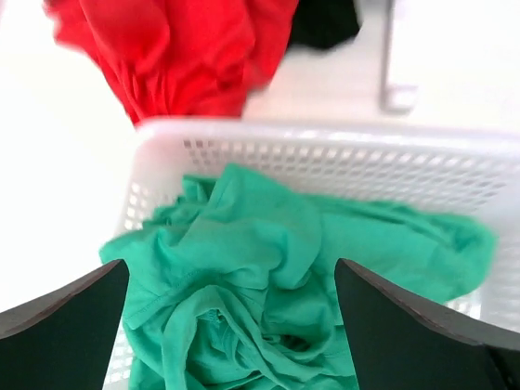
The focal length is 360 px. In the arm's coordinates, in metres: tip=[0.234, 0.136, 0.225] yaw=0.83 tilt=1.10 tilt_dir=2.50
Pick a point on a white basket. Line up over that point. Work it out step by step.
White basket: at (468, 174)
Where the gripper would land: (262, 283)
Gap right in the image ≈ 0.151 m
Gap up in the image ≈ 0.078 m
Image right, in the arm's axes = (cos(yaw), sin(yaw)) = (cos(0.83), sin(0.83)) = (0.675, 0.738)
Image up, in the arm's axes = (-sin(yaw), cos(yaw)) = (-0.738, 0.675)
Move = gap right × image right + gap up × image up = 0.151 × (0.675, 0.738) + 0.078 × (-0.738, 0.675) = (0.044, 0.164) m
New position = tip + move = (0.234, 0.136) + (0.044, 0.164) = (0.278, 0.300) m
Distance to move = √(0.044² + 0.164²) = 0.170 m
Lined up before moving (within 0.02 m)? 0.170 ≥ 0.02, so no
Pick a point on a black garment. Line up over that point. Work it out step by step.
Black garment: at (323, 23)
Where the gripper would land: (262, 283)
Gap right in the image ≈ 0.058 m
Gap up in the image ≈ 0.266 m
Image right, in the arm's axes = (cos(yaw), sin(yaw)) = (cos(0.83), sin(0.83)) = (0.675, 0.738)
Image up, in the arm's axes = (-sin(yaw), cos(yaw)) = (-0.738, 0.675)
Move = gap right × image right + gap up × image up = 0.058 × (0.675, 0.738) + 0.266 × (-0.738, 0.675) = (-0.157, 0.222) m
New position = tip + move = (0.234, 0.136) + (-0.157, 0.222) = (0.077, 0.358) m
Distance to move = √((-0.157)² + 0.222²) = 0.272 m
Lined up before moving (within 0.02 m)? 0.272 ≥ 0.02, so no
